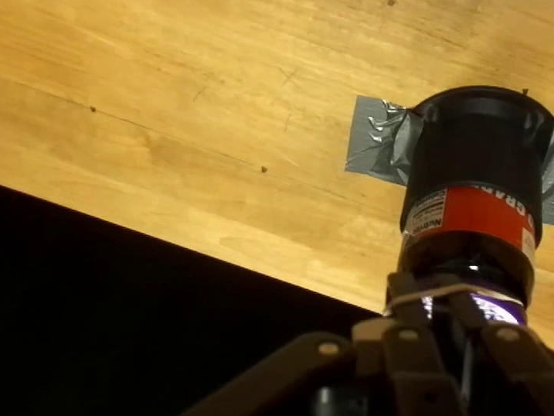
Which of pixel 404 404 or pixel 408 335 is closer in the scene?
pixel 404 404

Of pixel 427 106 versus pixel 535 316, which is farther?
pixel 535 316

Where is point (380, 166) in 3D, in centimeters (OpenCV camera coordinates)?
(7.2, -2.8, 38.7)

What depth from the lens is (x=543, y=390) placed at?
0.095 metres

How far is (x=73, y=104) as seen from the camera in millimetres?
431

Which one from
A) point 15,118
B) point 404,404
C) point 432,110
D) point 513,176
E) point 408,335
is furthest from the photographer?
point 15,118

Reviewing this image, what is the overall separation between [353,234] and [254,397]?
0.360 meters

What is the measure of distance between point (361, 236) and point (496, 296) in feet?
0.672

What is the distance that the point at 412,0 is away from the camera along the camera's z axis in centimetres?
29.3

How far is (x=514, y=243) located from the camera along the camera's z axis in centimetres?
27.2

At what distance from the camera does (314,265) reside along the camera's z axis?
0.502m

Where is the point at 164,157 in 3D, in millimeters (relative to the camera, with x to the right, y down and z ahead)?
(-85, -39, 446)

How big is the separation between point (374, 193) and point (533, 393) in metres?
0.322

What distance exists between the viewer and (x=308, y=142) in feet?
1.284

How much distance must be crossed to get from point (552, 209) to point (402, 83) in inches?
5.55

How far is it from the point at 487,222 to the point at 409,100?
9.9cm

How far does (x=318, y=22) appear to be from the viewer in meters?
0.319

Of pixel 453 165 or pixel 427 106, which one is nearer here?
pixel 453 165

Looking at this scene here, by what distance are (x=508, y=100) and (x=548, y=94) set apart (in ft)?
0.072

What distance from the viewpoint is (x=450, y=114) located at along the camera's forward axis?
12.91 inches

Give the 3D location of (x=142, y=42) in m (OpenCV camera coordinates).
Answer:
(-0.083, -0.103, 0.367)

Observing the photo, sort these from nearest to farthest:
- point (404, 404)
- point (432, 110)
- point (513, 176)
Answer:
point (404, 404), point (513, 176), point (432, 110)

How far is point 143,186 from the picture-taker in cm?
48.3
